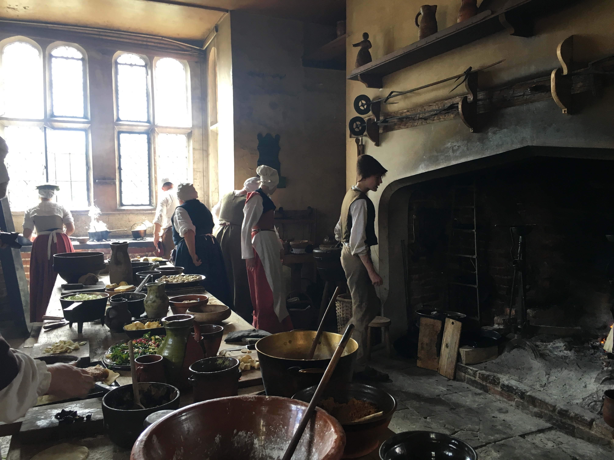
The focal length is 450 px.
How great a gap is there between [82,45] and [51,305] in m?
5.44

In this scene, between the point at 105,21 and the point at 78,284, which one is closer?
the point at 78,284

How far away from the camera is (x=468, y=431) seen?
2877mm

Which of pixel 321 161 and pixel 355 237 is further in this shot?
pixel 321 161

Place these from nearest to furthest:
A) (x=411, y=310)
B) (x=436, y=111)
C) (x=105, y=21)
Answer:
1. (x=436, y=111)
2. (x=411, y=310)
3. (x=105, y=21)

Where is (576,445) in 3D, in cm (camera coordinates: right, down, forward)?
(161, 129, 269)

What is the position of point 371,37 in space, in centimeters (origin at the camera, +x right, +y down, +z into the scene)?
(61, -184, 428)

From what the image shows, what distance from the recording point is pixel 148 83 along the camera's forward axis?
737cm

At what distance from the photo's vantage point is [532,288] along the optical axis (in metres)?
4.01

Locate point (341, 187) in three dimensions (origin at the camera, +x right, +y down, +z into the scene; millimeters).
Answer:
(521, -638, 6766)

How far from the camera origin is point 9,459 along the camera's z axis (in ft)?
3.70

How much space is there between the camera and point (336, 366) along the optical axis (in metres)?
1.23

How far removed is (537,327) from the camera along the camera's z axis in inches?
151

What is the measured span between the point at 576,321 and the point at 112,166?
6.52 meters

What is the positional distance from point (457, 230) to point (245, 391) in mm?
3698

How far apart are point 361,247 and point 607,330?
2.03m

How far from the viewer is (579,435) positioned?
2.77 meters

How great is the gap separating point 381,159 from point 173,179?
176 inches

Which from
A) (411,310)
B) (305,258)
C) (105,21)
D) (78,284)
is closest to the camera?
(78,284)

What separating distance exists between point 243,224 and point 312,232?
2384 mm

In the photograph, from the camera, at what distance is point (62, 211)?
5008mm

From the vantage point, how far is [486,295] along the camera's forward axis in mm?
4434

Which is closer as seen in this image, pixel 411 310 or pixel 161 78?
pixel 411 310
